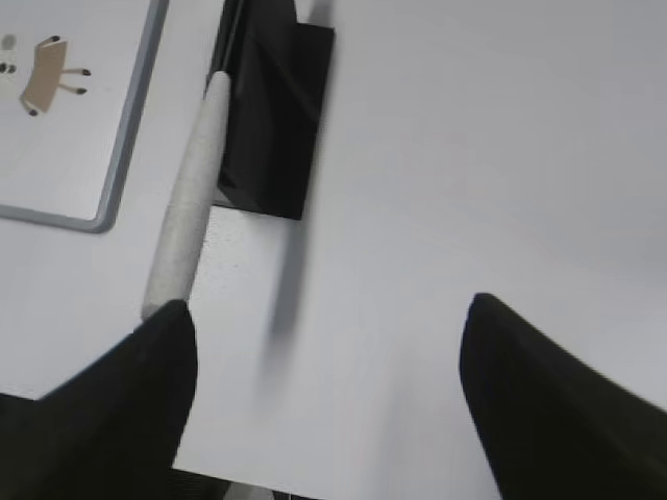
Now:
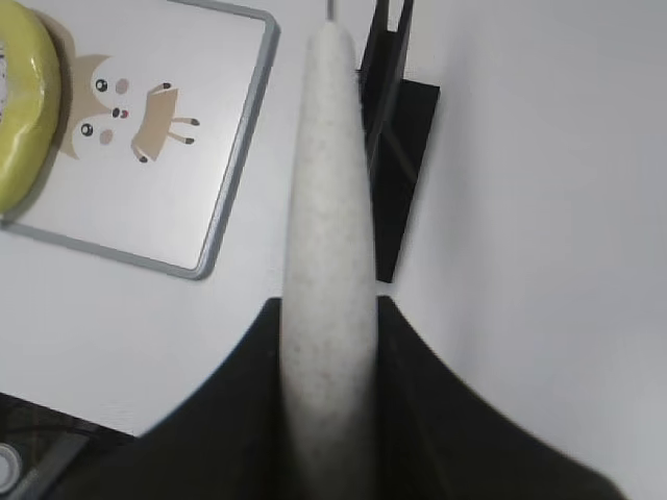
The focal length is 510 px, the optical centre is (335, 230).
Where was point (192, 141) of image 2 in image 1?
[84, 91]
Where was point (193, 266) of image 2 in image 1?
[91, 217]
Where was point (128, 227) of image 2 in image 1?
[19, 183]
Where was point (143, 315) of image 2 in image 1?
[39, 274]
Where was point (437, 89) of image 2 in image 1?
[331, 31]
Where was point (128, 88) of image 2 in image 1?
[15, 43]
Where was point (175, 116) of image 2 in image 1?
[65, 67]
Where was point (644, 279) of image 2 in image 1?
[540, 197]
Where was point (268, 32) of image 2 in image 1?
out of view
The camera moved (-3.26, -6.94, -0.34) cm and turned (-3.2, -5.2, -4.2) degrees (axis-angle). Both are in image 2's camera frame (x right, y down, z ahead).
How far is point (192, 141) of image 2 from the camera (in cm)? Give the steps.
Match in image 1: (84, 91)
Lens distortion: small
With the camera's turn undone = (84, 91) rotated by (3.2, 5.2, 4.2) degrees = (147, 50)
Parallax in y = 50 - 141 = -91 px
Pixels from centre = 50 - 230 = -180 px
Depth = (focal length * move down - pixels from centre * move ahead) / parallax = (510 * (-6.94) - (-180) * (-0.34)) / (-91) = (-3539.4 - 61.2) / (-91) = -3600.6 / (-91) = 39.6 cm
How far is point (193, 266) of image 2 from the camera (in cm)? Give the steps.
Match in image 1: (91, 217)
Lens distortion: small
With the camera's turn undone = (91, 217) rotated by (3.2, 5.2, 4.2) degrees = (147, 174)
Parallax in y = 174 - 266 = -92 px
Pixels from centre = 174 - 230 = -56 px
Depth = (focal length * move down - pixels from centre * move ahead) / parallax = (510 * (-6.94) - (-56) * (-0.34)) / (-92) = (-3539.4 - 19.04) / (-92) = -3558.44 / (-92) = 38.7 cm
